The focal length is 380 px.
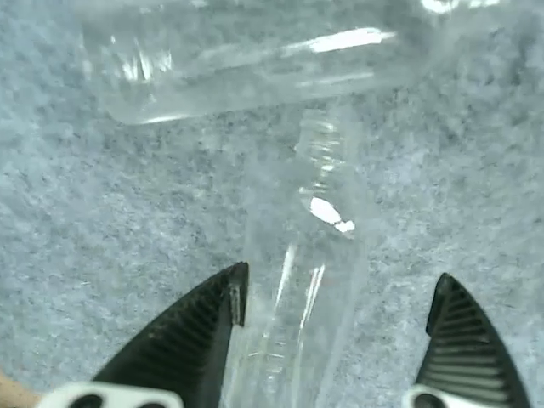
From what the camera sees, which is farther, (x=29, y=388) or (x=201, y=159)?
(x=29, y=388)

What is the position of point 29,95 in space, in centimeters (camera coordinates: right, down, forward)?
(-8.7, -3.8, 13.2)

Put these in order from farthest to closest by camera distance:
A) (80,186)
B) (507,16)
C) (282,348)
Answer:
(282,348) → (80,186) → (507,16)

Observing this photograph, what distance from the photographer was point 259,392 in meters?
0.177

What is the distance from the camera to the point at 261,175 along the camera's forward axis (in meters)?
0.140

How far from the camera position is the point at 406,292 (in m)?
0.155

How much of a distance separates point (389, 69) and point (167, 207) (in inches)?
3.67

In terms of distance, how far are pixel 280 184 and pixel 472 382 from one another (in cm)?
8.5

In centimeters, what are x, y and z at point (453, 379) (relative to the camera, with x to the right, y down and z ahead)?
(3.8, 3.9, 8.5)

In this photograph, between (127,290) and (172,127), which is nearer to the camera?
(172,127)

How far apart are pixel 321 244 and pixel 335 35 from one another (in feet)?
0.244

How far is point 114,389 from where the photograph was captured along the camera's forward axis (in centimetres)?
7.0

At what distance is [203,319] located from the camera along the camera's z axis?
9.8 centimetres

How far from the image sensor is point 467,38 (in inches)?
4.82

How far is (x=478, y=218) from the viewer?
0.144m

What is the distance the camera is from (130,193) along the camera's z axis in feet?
0.471

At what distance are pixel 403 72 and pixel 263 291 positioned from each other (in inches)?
3.84

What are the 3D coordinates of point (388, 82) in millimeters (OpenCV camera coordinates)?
(35, -41, 128)

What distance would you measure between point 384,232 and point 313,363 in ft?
0.226

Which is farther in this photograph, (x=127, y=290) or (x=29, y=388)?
(x=29, y=388)

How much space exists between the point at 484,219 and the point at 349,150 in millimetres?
58

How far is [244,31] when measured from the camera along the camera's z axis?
123 millimetres

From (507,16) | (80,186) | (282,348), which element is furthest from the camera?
(282,348)
